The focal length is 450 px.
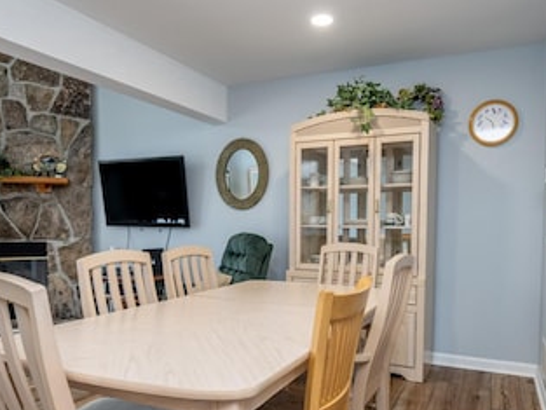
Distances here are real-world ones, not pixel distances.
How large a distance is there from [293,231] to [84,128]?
3022mm

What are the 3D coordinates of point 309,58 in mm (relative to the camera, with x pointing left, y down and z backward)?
(-301, -1144, -3693)

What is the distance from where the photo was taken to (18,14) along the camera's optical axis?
264 centimetres

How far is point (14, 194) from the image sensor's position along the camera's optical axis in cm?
512

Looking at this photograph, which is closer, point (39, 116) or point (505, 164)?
point (505, 164)

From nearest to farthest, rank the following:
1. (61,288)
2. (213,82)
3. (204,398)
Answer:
(204,398) < (213,82) < (61,288)

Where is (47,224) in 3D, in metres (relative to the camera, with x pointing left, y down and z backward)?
(2.51, 0.24, -5.17)

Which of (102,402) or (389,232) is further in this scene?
(389,232)

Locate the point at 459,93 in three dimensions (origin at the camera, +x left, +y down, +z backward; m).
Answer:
(-1.43, -0.84, -3.48)

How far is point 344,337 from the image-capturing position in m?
1.35

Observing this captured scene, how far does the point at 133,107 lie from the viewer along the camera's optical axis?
5095mm

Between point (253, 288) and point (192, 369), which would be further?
point (253, 288)

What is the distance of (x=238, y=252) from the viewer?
4.01 metres

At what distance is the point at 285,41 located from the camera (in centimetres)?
335

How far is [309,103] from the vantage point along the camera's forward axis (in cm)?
409

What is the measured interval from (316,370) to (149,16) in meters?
2.59

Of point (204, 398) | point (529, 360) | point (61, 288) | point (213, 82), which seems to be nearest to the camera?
point (204, 398)

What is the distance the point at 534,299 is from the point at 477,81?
1.67 m

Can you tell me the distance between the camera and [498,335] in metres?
3.26

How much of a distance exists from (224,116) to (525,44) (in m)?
2.57

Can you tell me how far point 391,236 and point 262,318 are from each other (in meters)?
1.85

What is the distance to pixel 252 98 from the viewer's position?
4.35 meters

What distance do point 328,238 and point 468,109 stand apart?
144cm
